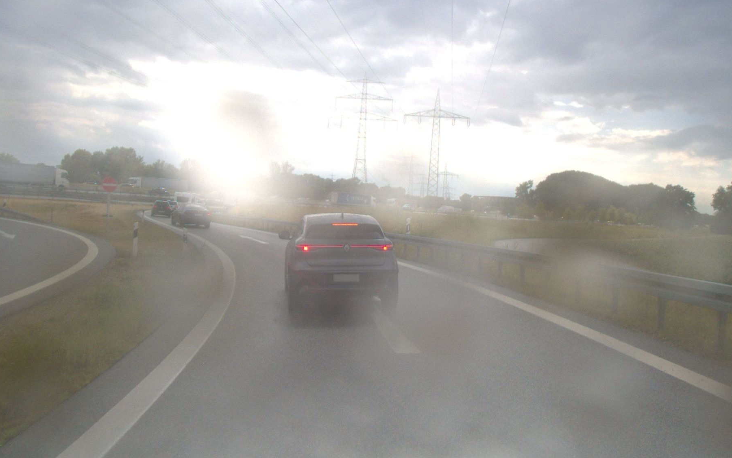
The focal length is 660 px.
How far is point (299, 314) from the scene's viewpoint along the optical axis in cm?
942

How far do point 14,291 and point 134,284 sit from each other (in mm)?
2358

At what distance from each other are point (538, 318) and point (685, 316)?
234 cm

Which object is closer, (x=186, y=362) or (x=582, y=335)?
(x=186, y=362)

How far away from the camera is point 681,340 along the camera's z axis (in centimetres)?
821

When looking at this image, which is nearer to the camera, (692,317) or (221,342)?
(221,342)

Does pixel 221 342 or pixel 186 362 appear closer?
pixel 186 362

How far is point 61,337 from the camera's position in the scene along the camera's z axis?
778 cm

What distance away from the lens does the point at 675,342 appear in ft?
27.1

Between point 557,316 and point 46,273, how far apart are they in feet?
37.6

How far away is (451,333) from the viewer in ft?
27.8

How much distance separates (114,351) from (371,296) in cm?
365

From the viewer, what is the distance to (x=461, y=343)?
7909 millimetres

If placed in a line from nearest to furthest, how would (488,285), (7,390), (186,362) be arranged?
(7,390) → (186,362) → (488,285)

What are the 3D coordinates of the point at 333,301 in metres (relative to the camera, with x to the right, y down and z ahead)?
(-0.47, 0.99, 9.48)

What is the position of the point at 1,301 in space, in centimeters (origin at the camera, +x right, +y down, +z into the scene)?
(-579, 110, 1051)

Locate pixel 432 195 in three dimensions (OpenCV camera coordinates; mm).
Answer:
(2345, -1113, 22937)

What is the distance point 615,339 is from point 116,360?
5844 mm

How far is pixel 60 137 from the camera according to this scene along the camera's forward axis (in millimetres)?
33124

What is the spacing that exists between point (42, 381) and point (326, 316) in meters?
4.09

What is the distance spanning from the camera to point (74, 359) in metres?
6.83

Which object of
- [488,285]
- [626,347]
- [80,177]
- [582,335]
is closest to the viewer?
[626,347]

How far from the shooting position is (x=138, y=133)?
3450 cm
